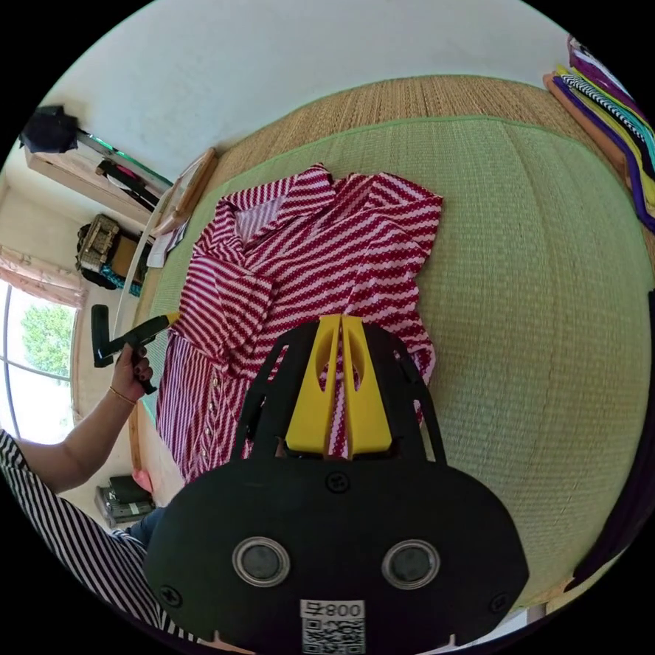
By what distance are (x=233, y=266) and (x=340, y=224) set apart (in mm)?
163

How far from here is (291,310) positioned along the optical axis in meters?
0.20

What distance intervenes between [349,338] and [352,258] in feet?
0.35

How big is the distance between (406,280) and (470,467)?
15.4 centimetres

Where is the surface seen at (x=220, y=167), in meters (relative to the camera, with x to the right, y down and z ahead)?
(-0.329, -0.473, 0.460)

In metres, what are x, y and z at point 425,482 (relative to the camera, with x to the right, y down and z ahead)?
(0.026, 0.042, 0.042)

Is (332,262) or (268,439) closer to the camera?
(268,439)

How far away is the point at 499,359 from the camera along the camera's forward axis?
11.5 centimetres

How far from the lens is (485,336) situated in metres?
0.12

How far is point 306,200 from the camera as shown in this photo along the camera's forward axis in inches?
9.19

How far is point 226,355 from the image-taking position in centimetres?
22.5

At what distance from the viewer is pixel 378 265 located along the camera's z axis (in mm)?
163

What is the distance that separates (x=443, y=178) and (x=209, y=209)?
1.606 feet

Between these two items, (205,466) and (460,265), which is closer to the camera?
(460,265)

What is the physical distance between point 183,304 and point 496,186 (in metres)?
0.50

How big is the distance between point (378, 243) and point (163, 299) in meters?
0.55

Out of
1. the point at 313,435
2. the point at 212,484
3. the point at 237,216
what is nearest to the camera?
the point at 212,484

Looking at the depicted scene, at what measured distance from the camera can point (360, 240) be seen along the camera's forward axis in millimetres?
184

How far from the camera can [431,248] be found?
0.15 m

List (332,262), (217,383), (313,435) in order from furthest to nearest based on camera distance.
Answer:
(217,383) → (332,262) → (313,435)

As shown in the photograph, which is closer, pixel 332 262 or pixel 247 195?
pixel 332 262

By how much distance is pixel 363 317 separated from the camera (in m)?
0.17

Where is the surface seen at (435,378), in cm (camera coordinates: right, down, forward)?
(8.0, 3.8, 13.8)
